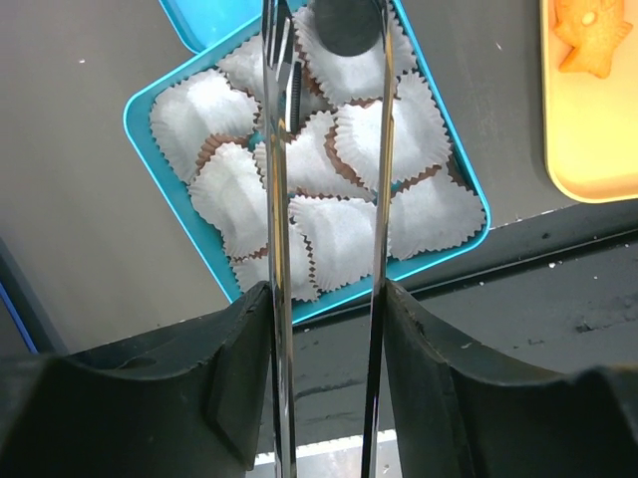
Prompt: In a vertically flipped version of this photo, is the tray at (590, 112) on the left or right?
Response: Right.

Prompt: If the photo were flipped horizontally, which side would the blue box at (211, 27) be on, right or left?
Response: Right.

